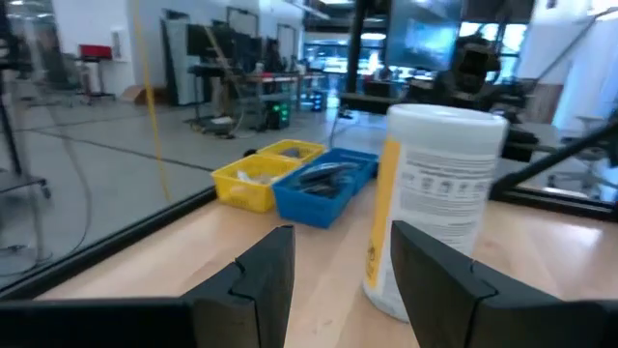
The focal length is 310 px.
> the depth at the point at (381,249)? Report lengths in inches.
12.6in
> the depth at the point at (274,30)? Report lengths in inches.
205.9in
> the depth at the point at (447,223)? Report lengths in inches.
11.0in
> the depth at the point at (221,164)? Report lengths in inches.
127.3in
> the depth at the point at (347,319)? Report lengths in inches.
12.6in
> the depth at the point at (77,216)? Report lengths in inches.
82.5in
